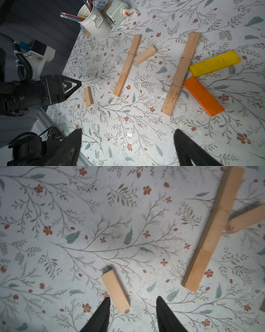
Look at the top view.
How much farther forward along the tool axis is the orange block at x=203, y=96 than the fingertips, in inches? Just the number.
4.6

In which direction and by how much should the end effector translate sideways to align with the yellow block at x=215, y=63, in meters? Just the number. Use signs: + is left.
-0.205

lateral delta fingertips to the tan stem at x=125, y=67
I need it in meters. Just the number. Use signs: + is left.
0.012

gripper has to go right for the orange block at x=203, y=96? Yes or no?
Yes.

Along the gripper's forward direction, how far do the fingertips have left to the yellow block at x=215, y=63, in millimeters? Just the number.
155

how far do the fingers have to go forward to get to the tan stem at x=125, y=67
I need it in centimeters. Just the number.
26.1

